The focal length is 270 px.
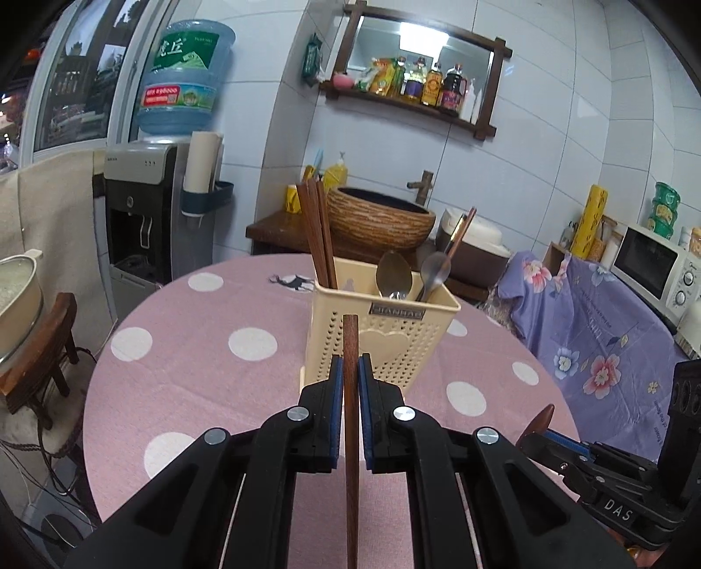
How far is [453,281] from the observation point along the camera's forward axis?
0.770 meters

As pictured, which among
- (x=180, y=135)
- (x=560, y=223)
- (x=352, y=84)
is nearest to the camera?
(x=180, y=135)

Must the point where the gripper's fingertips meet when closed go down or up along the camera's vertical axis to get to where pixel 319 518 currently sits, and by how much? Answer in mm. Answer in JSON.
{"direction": "down", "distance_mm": 165}

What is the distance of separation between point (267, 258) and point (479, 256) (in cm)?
56.9

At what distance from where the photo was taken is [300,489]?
0.648 ft

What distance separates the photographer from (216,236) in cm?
88.5

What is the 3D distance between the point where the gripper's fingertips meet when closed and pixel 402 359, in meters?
0.162

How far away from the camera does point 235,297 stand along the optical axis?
443 mm

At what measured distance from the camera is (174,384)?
255mm

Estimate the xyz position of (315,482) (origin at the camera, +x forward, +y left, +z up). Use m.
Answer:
(0.208, 0.034, -0.180)

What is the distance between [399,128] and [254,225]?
73.7 centimetres

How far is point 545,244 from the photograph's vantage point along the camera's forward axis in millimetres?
1100

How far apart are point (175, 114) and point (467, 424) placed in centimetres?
95.6

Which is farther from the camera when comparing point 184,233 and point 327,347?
point 184,233

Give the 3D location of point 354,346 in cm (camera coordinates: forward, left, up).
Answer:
(12.0, -0.1, -2.4)

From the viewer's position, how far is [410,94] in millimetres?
836

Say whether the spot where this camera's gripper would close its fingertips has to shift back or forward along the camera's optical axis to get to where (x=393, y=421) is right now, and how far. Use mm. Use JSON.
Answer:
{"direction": "back", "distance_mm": 53}

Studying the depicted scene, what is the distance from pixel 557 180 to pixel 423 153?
2.306ft

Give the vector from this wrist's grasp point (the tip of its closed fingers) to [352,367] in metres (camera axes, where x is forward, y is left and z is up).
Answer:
(-0.013, -0.001, 0.001)

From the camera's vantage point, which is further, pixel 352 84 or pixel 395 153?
pixel 395 153

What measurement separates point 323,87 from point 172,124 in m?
0.673

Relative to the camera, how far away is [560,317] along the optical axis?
754 mm

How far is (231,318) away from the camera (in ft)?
1.284

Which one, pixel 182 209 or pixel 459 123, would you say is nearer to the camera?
pixel 182 209

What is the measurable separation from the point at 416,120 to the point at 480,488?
123.2cm

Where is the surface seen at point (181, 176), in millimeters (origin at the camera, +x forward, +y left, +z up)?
(572, 463, 319)

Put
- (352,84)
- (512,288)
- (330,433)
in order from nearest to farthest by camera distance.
(330,433)
(512,288)
(352,84)
